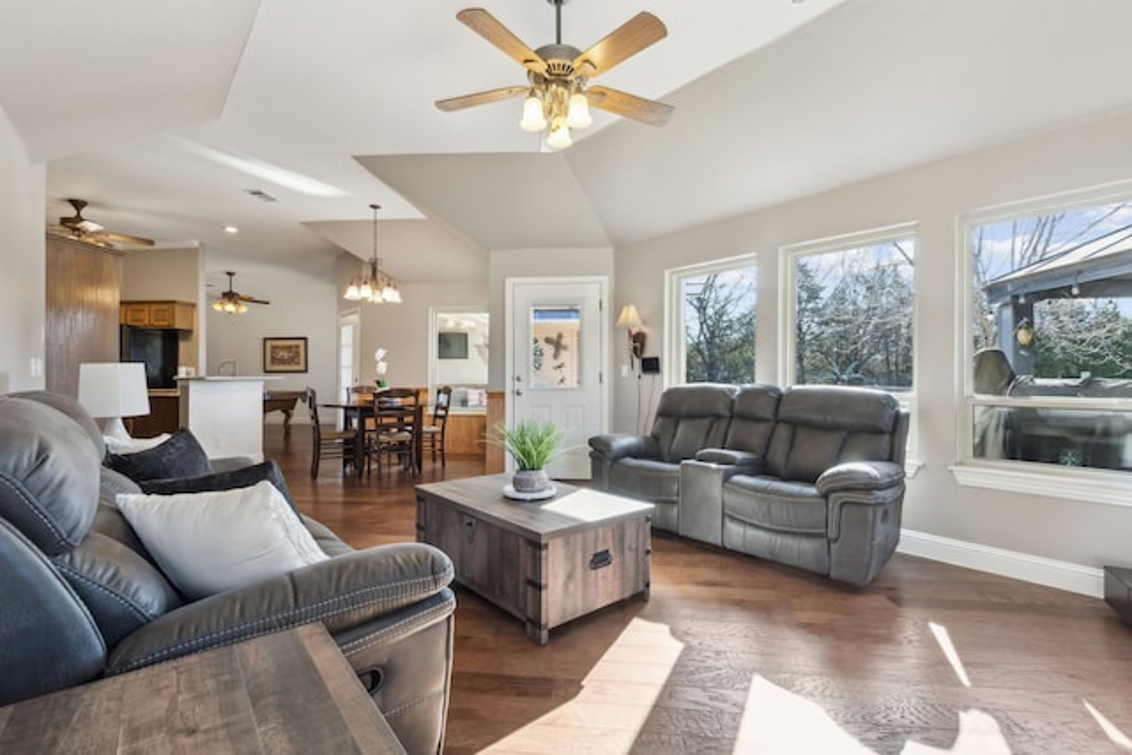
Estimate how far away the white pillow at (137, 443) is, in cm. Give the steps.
Endpoints: (103, 440), (170, 437)
Actual span ≈ 31.3 cm
Span in pixels = √((170 − 103)² + (440 − 437)²) = 67 px
Focal length ≈ 540 px
Depth = focal length × actual span / span in pixels = 540 × 31.3 / 67 = 252.3 cm
